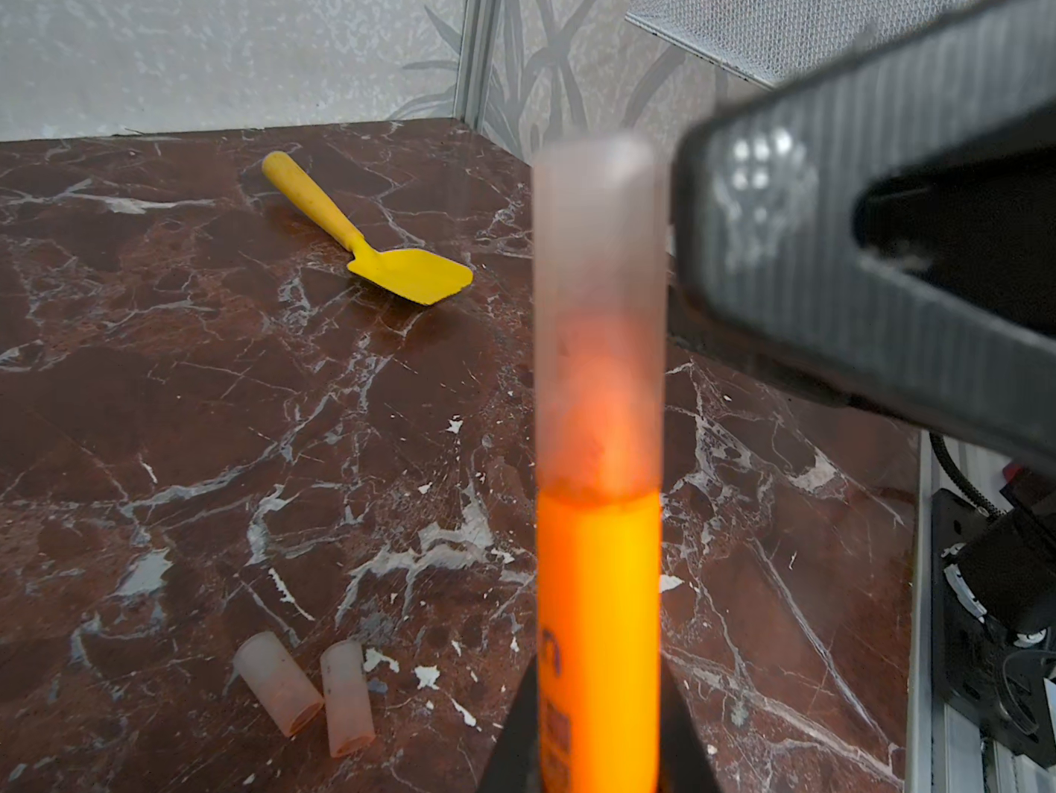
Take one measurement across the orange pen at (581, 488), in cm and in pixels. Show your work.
Actual size ≈ 1.3 cm
Endpoints: (539, 489), (659, 488)
Apparent size = sqrt((659 - 539)^2 + (489 - 488)^2) = 120 px
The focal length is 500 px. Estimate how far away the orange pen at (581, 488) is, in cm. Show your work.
Depth = focal length * actual size / apparent size = 500 * 1.3 / 120 = 5.4 cm
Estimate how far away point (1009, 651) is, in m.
0.32
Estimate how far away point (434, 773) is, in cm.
19.8
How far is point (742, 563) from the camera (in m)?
0.32
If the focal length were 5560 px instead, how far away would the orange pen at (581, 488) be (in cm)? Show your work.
Depth = focal length * actual size / apparent size = 5560 * 1.3 / 120 = 60.2 cm
